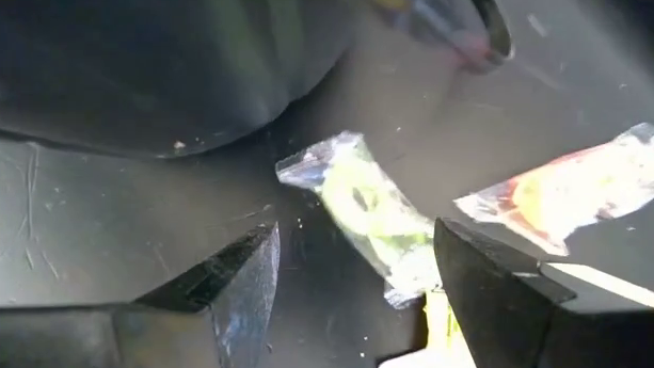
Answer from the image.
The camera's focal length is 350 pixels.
The estimated depth of pixel x=410, y=146 from the camera is 140 millimetres.
Between pixel x=536, y=307 and pixel x=320, y=260, the greater distance from the camera belongs to pixel x=320, y=260.
Pixel x=619, y=291 is at a depth of 123 millimetres.
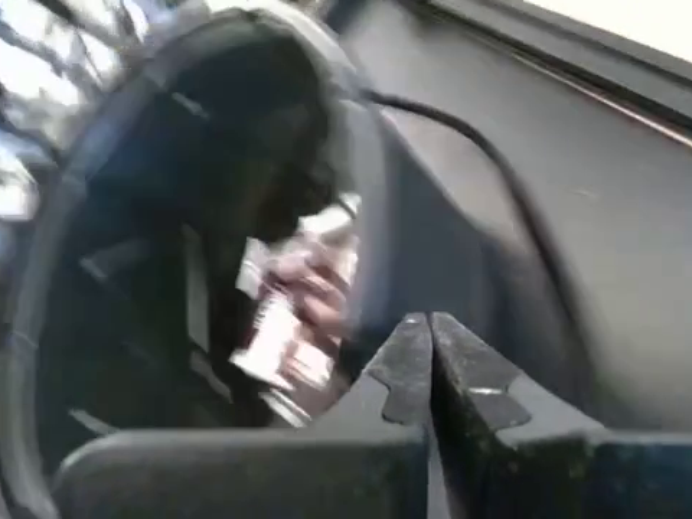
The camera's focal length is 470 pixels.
The estimated depth of pixel x=451, y=395 from the camera is 74 millimetres.
Pixel x=420, y=51 is at a depth of 275 millimetres.
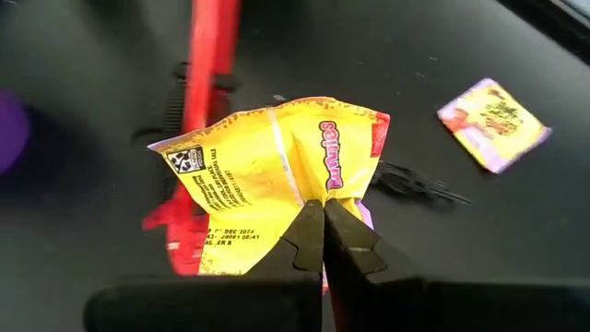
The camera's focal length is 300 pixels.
The estimated depth of pixel x=522, y=55 from the camera is 335 millimetres.
Pixel x=276, y=251 is at a depth of 66 millimetres.
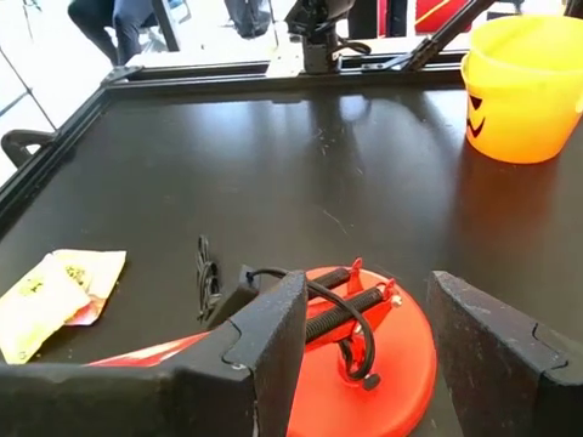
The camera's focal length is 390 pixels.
The estimated depth of pixel x=50, y=117 from the camera is 2438 millimetres.
Pixel x=148, y=103 is at a depth of 647 millimetres.
